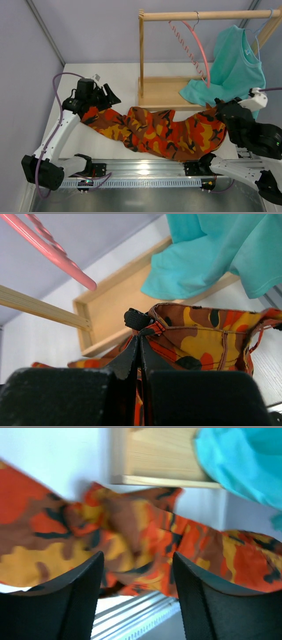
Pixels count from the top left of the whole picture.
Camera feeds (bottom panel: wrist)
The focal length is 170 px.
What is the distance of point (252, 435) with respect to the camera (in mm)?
550

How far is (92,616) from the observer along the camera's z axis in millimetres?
115

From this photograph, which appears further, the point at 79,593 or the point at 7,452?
the point at 7,452

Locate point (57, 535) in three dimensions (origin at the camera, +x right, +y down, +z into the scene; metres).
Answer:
(-0.140, 0.001, 0.285)

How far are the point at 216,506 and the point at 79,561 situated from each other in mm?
534

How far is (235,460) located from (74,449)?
501 mm

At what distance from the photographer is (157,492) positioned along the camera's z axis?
1.410ft

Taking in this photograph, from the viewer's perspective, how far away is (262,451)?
0.568 meters

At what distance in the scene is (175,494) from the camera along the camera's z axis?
457 mm

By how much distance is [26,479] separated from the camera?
25.9cm

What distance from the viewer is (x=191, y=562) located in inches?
4.70

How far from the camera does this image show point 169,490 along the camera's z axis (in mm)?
449

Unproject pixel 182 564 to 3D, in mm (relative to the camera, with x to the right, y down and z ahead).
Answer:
(29, 21, 121)

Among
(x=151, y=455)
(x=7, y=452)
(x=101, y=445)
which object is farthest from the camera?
(x=151, y=455)

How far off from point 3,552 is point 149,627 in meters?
0.441

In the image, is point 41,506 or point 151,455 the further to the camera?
point 151,455

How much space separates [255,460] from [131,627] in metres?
0.657

